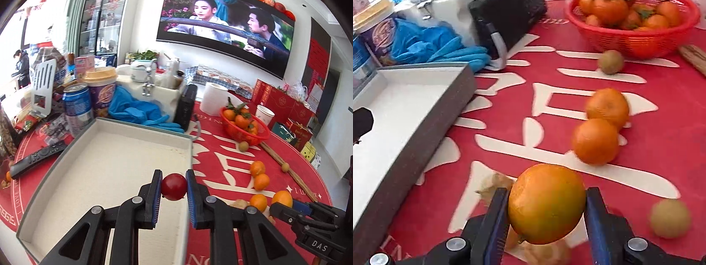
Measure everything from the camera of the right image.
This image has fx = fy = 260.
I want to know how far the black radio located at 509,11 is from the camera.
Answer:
13.3 in.
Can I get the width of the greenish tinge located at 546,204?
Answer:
1.3 in.
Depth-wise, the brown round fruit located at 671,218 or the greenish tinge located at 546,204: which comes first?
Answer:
The greenish tinge.
